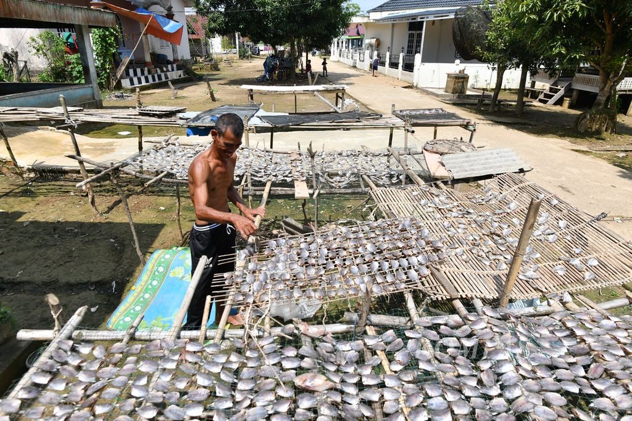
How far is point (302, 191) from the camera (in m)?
5.28
